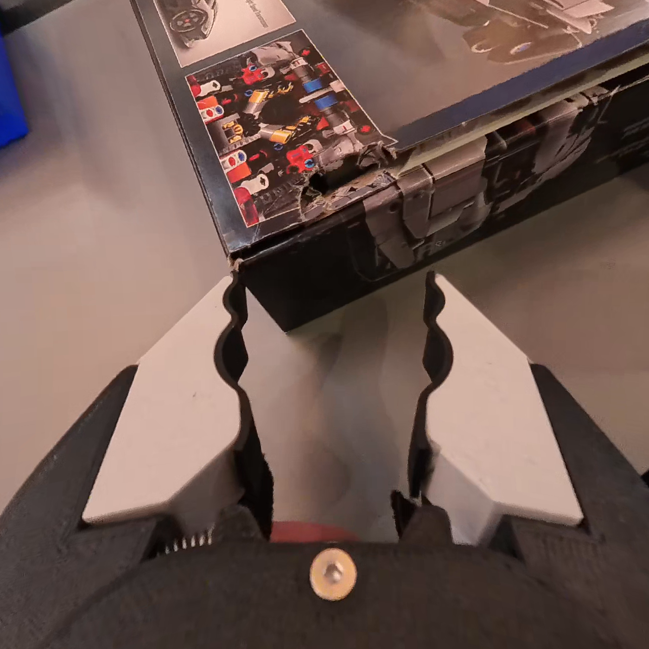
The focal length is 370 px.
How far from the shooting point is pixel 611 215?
0.600 feet

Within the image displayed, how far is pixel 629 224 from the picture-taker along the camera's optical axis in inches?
7.07

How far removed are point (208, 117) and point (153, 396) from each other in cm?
12.8

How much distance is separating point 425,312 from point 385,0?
15.5 centimetres

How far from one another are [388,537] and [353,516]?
0.016m

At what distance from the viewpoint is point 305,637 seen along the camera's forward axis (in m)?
0.045

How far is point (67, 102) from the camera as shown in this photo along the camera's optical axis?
11.92 inches

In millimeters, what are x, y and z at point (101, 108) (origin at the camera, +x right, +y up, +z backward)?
(-172, 168, -292)

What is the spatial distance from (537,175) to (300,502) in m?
0.172

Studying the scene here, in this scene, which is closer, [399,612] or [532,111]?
[399,612]

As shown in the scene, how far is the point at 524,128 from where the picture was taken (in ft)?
0.423

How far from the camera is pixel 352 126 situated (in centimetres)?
14.1

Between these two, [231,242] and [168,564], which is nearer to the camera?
[168,564]

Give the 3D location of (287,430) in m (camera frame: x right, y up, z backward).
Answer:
(-0.016, -0.048, -0.173)

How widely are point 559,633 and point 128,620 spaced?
2.02 inches

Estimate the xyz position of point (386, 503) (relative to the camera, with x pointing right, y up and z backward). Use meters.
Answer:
(0.026, -0.073, -0.154)

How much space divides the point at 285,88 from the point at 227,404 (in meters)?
0.140

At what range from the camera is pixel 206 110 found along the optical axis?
0.160m

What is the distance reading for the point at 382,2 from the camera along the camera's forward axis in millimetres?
170

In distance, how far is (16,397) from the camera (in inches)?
8.09

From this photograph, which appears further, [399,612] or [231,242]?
[231,242]
